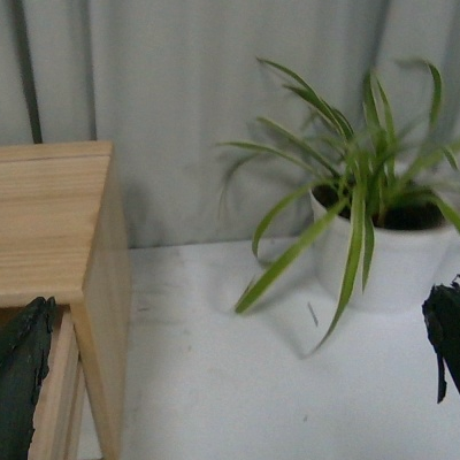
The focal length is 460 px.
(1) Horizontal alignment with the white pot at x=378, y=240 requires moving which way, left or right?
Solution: right
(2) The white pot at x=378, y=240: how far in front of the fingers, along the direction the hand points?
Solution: 31.7 cm
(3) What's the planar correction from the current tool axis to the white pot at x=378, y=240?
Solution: 19.6 cm to the right / 20.8 cm down
